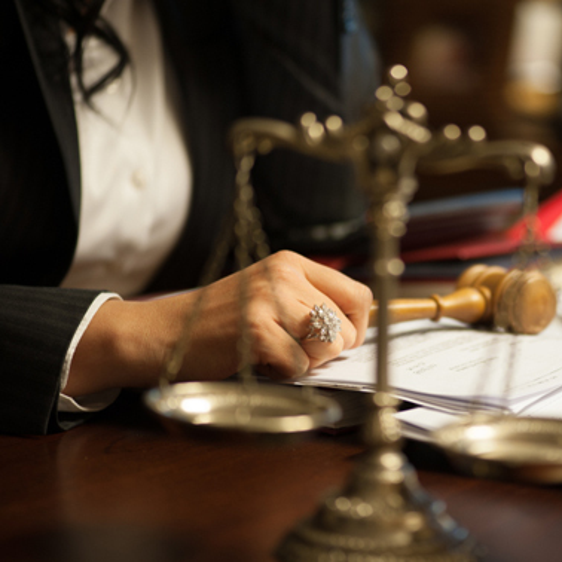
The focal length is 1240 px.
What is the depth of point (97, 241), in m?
1.070
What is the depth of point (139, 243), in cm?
111.6
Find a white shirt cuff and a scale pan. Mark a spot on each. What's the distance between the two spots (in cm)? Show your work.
White shirt cuff: pixel (94, 397), depth ≈ 76.5 cm
Scale pan: pixel (241, 409), depth ≈ 59.4 cm
Gap across the image ≈ 11.7 cm
Depth gap = 76.5 − 59.4 = 17.1 cm
Straight-line distance = √(gap across the image² + depth gap²) = √(11.7² + 17.1²) = 20.7 cm
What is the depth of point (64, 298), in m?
0.759
